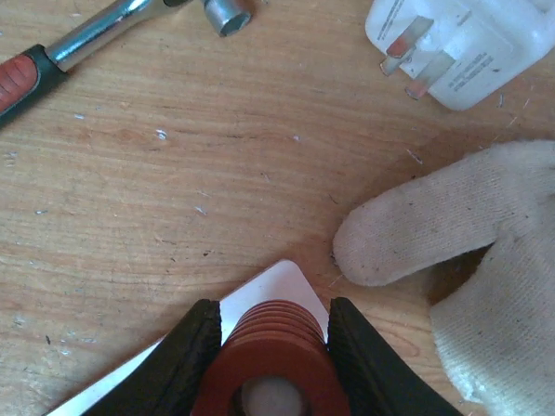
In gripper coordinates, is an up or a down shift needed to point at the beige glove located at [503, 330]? The gripper should go down.
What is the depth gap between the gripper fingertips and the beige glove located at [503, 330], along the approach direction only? I'd say 16 millimeters.
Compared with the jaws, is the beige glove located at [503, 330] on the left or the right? Should be right.
